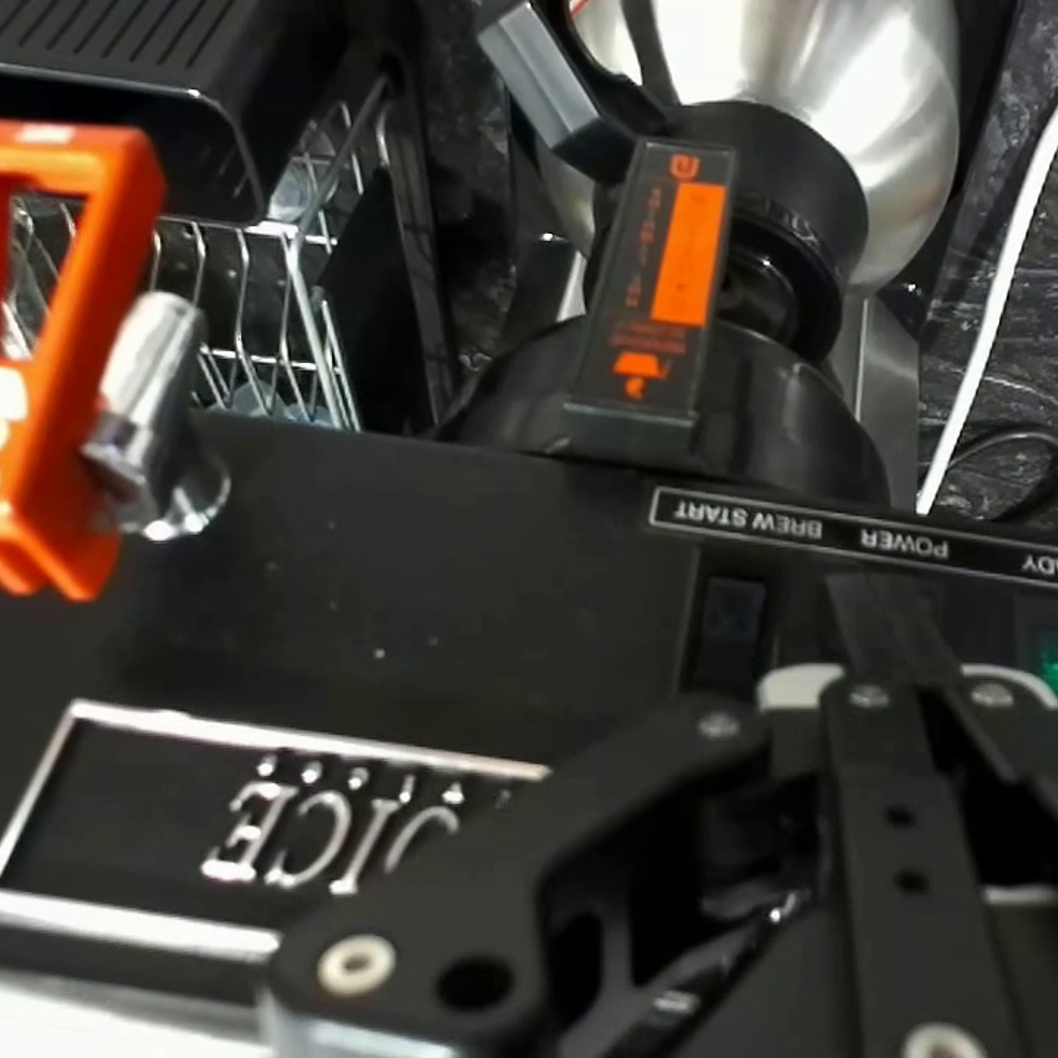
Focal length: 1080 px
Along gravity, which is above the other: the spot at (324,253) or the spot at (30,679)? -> The spot at (30,679)
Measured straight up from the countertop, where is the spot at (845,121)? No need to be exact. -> ~13 cm
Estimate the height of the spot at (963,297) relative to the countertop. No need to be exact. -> ~0 cm
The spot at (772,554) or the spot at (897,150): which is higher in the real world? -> The spot at (772,554)
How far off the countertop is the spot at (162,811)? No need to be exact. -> ~42 cm
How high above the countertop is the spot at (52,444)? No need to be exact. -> ~38 cm
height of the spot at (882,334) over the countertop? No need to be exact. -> ~6 cm
